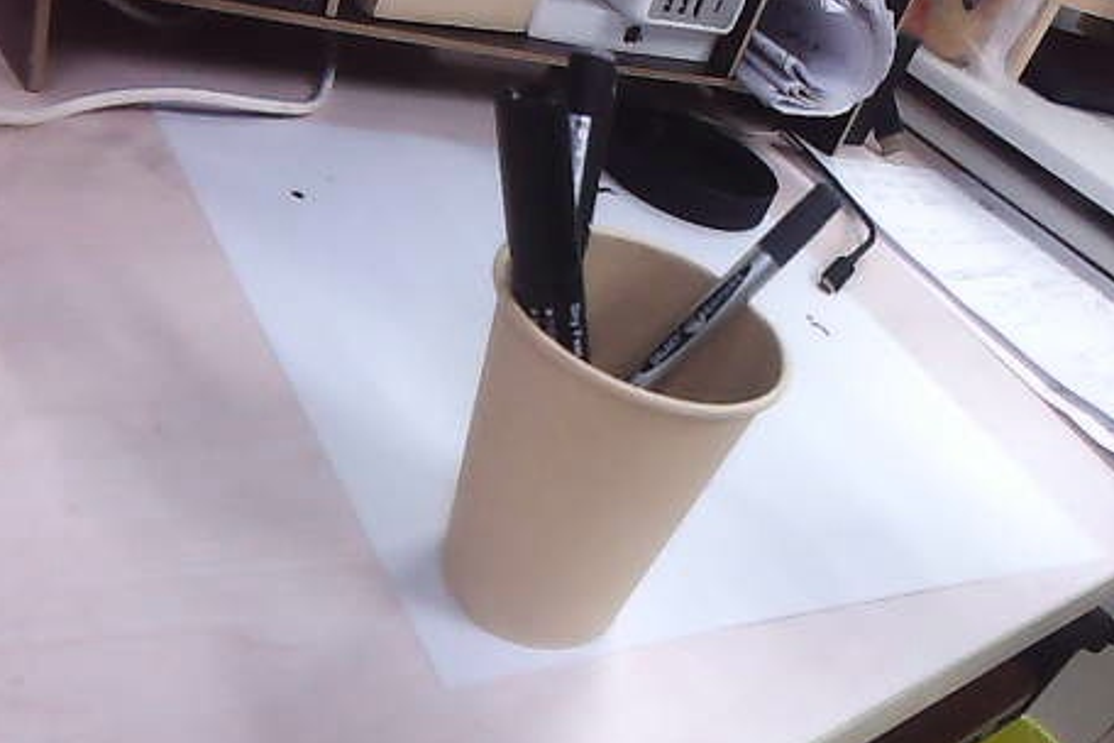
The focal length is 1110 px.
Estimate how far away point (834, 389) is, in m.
0.480
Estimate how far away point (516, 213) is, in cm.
23.4
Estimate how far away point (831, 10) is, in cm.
62.1
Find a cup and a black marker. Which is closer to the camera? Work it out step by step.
Cup: pixel (582, 465), depth ≈ 24.7 cm
Black marker: pixel (533, 123), depth ≈ 22.4 cm
Comparison: 22.4 < 24.7
Answer: black marker
